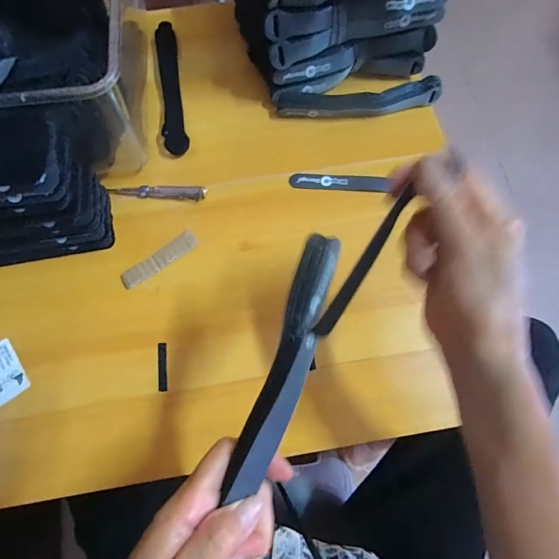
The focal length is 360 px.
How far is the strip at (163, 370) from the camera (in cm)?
36.3
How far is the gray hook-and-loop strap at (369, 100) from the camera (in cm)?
44.5
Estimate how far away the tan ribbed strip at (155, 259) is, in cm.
39.3
